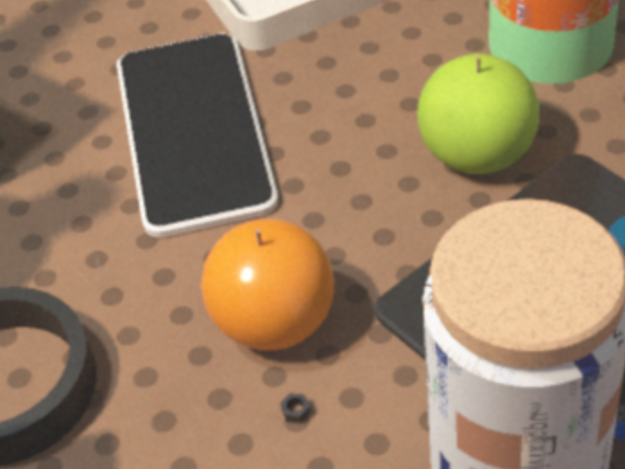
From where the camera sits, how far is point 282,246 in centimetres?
60.7

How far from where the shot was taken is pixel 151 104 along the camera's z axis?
0.761m

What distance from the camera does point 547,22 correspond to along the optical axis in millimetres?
718

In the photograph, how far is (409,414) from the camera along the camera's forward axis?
1.991 feet

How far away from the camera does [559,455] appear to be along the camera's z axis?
49.8 centimetres

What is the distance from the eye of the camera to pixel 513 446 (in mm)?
493
